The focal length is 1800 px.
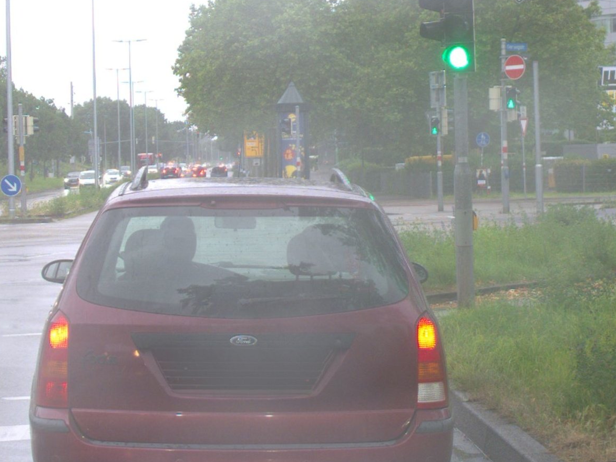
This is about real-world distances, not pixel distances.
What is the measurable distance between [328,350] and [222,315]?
0.40 m

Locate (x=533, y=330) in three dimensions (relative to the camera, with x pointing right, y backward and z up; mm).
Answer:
(1589, -12821, -695)

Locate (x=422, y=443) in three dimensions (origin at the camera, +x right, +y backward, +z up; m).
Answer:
(0.41, -6.49, -0.76)

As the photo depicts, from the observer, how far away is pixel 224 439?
6.43m

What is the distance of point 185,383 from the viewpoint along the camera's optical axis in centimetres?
646

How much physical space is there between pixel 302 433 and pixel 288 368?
0.78 feet

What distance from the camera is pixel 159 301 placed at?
6.44m

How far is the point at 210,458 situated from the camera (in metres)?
6.43

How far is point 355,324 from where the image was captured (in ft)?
21.2

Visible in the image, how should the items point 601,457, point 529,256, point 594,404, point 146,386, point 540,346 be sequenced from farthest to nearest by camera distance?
point 529,256 > point 540,346 > point 594,404 > point 601,457 > point 146,386

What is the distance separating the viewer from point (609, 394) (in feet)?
29.9

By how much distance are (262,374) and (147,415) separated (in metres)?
0.43

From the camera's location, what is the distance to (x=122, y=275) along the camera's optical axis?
6.49 metres

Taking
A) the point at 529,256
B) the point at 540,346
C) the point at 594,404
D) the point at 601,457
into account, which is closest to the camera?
the point at 601,457

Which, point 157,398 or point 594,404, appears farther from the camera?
point 594,404

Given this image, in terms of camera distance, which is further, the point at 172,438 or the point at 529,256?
the point at 529,256

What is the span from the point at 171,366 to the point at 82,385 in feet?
1.06

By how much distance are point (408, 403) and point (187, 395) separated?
0.80 metres

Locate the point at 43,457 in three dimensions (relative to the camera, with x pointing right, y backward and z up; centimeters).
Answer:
(-94, -638, -80)

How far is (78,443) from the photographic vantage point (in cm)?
641

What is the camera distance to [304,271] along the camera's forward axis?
6531 millimetres

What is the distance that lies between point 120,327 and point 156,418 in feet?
1.13

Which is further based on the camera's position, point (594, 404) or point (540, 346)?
point (540, 346)
